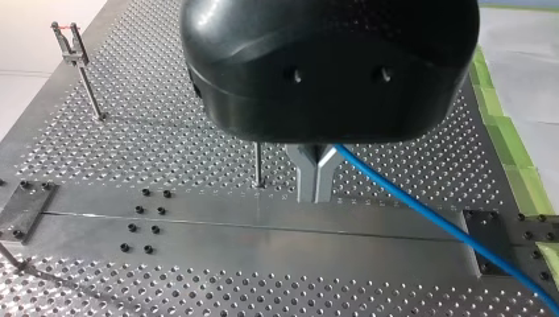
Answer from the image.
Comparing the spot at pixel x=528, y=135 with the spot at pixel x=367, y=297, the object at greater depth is the spot at pixel x=528, y=135.
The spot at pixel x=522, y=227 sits 55.6 centimetres from the camera.
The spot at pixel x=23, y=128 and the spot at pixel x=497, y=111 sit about 81.2 centimetres from each other.
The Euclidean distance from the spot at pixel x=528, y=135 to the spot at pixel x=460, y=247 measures 29.1 centimetres.
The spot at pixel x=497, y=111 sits 72.1 centimetres from the camera.
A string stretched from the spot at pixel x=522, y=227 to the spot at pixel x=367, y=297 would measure 25.4 centimetres.
